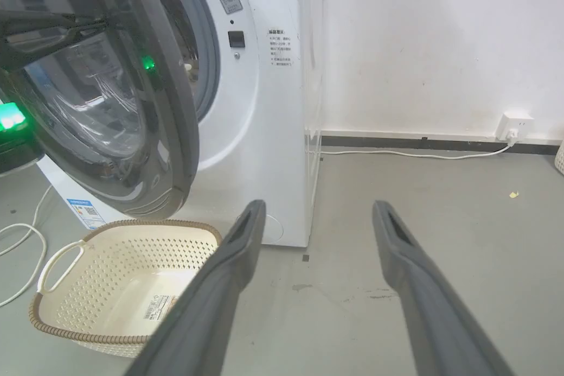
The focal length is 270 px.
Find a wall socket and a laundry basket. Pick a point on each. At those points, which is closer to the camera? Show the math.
Wall socket: pixel (515, 120), depth ≈ 91.7 cm
Laundry basket: pixel (103, 307), depth ≈ 55.2 cm
Compare the depths: 55.2 < 91.7
Closer to the camera: laundry basket
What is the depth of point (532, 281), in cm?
60.4
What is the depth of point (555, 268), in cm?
62.8
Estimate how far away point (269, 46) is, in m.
0.371
